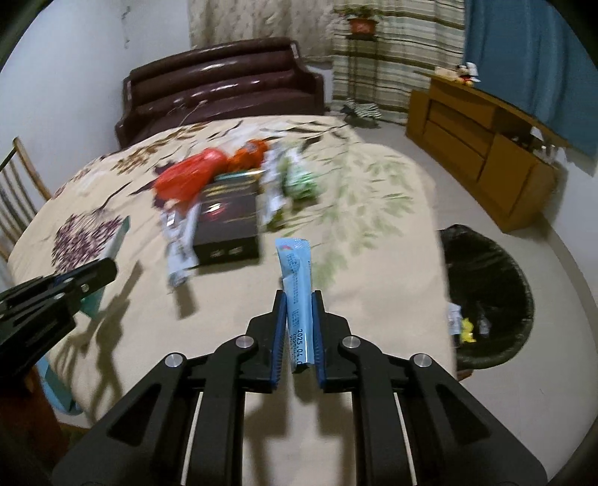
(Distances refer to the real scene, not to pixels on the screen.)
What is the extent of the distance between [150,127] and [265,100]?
1046mm

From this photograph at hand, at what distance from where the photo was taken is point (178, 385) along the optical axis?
0.174 feet

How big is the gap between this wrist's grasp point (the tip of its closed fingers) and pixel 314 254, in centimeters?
5.6

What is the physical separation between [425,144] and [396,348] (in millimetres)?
1976

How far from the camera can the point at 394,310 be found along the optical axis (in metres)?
0.139

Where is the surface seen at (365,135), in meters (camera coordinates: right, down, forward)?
(0.593, -0.945, 1.858)

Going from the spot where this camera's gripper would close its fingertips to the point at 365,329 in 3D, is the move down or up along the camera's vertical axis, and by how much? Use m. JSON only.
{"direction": "down", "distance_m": 0.019}

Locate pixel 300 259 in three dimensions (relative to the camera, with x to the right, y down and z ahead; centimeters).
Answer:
(0.0, 1.0, 13.0)

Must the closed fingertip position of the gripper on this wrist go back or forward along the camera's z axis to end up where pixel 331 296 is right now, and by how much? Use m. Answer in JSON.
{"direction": "forward", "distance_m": 0.021}

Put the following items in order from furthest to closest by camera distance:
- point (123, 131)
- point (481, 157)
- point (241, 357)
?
point (123, 131)
point (481, 157)
point (241, 357)

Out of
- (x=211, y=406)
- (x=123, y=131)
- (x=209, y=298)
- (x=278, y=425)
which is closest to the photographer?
(x=211, y=406)

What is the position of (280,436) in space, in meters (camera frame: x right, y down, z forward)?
(-0.010, 0.104, 0.090)

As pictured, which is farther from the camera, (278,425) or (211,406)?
(278,425)

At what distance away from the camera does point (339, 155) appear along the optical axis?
29.1 centimetres

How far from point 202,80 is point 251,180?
2356 mm

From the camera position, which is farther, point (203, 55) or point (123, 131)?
point (203, 55)

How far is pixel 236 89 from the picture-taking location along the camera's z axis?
1.838 metres

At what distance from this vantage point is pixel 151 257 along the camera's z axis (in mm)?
182

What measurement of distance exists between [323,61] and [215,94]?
1.264 metres

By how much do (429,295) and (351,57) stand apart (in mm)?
2480

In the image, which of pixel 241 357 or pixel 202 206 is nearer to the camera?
pixel 241 357

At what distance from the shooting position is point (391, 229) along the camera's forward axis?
0.189 meters

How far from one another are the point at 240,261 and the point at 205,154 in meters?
0.139

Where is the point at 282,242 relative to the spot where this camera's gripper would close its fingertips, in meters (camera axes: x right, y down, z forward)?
(-0.011, -0.036, 0.012)

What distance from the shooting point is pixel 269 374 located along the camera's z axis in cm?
6.4

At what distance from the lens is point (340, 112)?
2.073 m

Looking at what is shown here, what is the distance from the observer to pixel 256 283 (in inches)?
6.38
